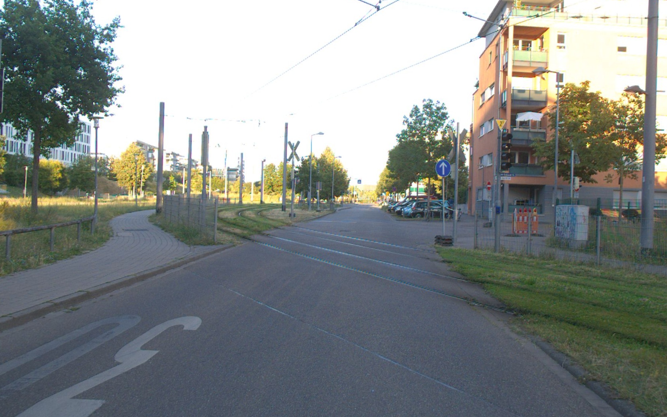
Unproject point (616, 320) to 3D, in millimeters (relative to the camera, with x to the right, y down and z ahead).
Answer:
(3614, 1365, 8259)

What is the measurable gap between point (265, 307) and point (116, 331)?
230cm

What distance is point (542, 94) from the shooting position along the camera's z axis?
159 ft

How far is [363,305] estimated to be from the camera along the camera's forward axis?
922 cm

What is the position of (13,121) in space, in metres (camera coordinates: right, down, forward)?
(-13.28, -3.42, 26.55)

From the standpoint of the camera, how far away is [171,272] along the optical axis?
12.8 m

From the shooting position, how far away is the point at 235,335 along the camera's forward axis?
23.6 ft

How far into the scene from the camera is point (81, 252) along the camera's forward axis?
14.9m

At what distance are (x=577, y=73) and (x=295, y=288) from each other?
44087 mm

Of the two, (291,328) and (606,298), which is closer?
(291,328)

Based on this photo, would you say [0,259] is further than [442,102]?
No

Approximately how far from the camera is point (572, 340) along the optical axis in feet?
22.7

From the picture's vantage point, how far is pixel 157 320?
797 centimetres

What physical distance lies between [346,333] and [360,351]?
0.84 metres

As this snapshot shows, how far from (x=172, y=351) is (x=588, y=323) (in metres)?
5.05

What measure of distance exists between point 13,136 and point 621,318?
26.1 meters

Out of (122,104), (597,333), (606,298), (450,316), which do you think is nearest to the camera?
(597,333)

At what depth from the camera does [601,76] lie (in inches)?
1933

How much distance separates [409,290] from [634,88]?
33.6ft

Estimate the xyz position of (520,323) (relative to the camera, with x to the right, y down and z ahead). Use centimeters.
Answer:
(237, 140, 821)

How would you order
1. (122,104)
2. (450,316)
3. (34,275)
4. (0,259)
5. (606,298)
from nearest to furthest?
(450,316), (606,298), (34,275), (0,259), (122,104)

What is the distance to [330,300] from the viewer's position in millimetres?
9685

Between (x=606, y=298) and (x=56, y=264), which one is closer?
(x=606, y=298)
